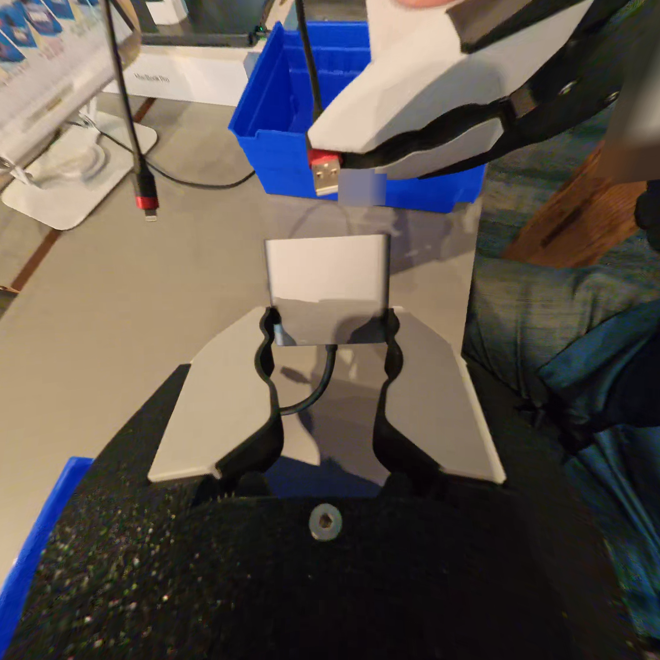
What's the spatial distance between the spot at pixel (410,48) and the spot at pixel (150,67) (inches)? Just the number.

23.5

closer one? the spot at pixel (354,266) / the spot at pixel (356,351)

spot at pixel (354,266)

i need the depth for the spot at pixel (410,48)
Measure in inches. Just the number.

3.5

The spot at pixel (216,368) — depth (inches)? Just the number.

3.5

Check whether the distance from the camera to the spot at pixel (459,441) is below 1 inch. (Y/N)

N.

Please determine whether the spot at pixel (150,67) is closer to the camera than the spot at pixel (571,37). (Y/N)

N.

